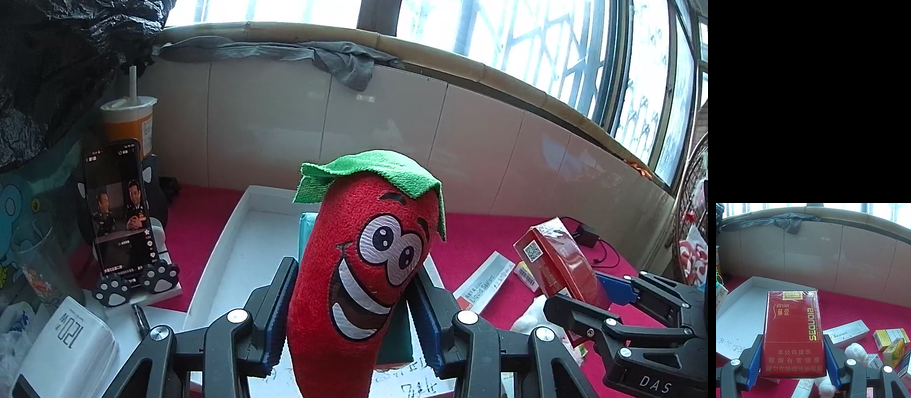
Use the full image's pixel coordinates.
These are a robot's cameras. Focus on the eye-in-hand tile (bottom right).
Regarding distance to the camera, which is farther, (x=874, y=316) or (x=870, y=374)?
(x=874, y=316)

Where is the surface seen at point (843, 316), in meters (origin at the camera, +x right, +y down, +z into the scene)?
(0.092, 0.049, 0.390)

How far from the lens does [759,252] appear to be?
45.4 centimetres

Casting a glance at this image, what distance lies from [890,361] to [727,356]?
365 millimetres

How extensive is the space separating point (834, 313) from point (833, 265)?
169 mm

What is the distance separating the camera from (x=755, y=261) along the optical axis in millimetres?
478

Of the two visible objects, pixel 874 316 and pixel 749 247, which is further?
pixel 749 247

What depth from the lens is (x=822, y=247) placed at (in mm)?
415

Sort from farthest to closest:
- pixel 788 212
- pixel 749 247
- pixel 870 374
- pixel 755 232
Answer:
pixel 749 247 > pixel 755 232 > pixel 788 212 > pixel 870 374

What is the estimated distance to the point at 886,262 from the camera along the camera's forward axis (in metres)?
0.40

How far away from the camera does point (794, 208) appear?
0.37m

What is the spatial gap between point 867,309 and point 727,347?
0.44 m

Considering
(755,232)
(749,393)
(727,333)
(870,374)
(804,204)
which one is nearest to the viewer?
(870,374)

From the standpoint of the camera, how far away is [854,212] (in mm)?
355

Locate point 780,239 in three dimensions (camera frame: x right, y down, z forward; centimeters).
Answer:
(-11.1, -22.0, 41.8)

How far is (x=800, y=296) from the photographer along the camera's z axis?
13.1cm

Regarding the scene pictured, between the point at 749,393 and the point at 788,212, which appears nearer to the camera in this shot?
the point at 749,393

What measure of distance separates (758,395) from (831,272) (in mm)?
428

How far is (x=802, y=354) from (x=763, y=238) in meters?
0.46

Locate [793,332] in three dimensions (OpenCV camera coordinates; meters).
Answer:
(-0.016, 0.027, 0.107)

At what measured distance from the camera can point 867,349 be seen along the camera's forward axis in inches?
11.56

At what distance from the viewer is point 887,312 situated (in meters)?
0.43

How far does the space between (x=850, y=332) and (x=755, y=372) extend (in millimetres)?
260
